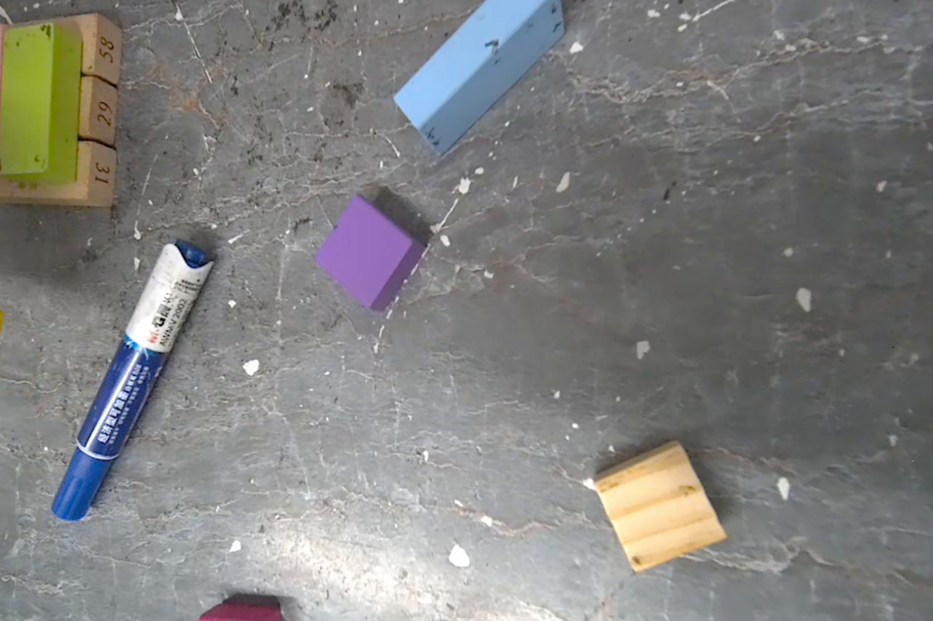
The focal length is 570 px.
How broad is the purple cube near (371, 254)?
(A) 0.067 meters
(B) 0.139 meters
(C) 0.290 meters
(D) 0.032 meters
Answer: (D) 0.032 meters
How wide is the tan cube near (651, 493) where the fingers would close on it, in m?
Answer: 0.029 meters
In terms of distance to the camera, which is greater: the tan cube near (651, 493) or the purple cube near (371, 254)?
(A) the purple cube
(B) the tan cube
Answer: (A) the purple cube
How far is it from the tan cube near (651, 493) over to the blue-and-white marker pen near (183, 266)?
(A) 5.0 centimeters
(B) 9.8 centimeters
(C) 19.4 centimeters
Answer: (C) 19.4 centimeters
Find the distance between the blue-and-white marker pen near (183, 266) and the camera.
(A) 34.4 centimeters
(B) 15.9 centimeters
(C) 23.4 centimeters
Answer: (C) 23.4 centimeters
